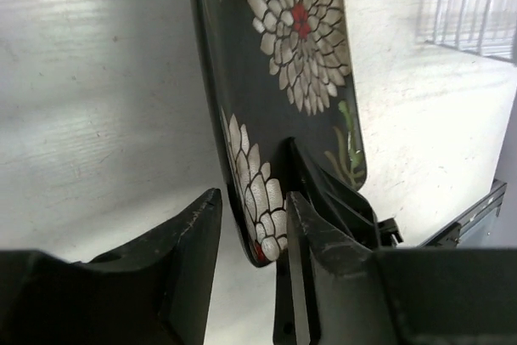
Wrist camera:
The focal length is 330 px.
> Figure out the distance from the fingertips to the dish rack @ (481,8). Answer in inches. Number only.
15.3
